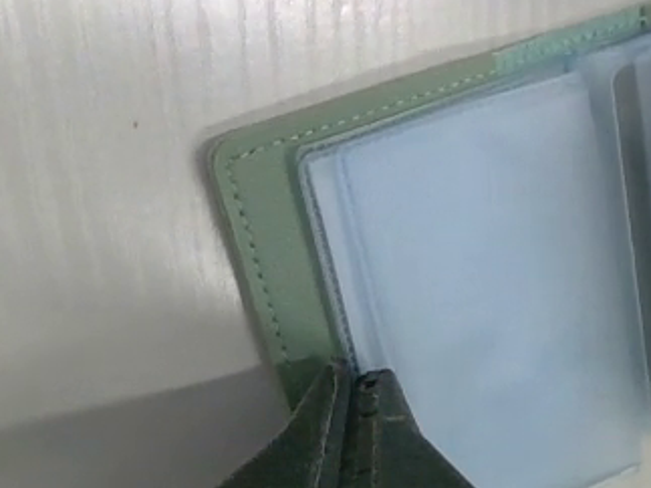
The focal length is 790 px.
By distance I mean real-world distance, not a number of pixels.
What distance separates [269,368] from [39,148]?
5.5 cm

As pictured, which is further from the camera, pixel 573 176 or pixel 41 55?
pixel 573 176

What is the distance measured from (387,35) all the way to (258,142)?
32 millimetres

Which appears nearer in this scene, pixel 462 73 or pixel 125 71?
pixel 125 71

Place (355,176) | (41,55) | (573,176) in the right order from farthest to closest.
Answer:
(573,176)
(355,176)
(41,55)

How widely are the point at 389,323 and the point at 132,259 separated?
51 millimetres

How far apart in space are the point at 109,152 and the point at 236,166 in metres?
0.020

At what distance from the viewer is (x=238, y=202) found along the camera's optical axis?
13.8cm

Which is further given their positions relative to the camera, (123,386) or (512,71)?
(512,71)

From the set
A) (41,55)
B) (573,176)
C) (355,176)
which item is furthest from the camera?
(573,176)

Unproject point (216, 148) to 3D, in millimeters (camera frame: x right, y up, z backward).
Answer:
(-18, 16, -135)

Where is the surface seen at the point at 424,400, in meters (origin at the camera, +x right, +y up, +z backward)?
(0.021, -0.032, -0.160)

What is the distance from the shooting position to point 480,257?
0.161 metres

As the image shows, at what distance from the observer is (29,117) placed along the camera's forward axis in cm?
12.3

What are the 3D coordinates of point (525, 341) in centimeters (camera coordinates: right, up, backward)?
(4.4, -2.1, -16.9)

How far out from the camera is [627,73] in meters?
0.169

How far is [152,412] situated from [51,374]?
1.8cm

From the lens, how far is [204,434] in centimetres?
14.4

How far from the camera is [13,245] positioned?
125 millimetres

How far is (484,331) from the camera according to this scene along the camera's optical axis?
0.164 m

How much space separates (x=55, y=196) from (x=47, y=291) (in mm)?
15

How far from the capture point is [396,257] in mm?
153

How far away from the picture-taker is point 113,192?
5.13 inches
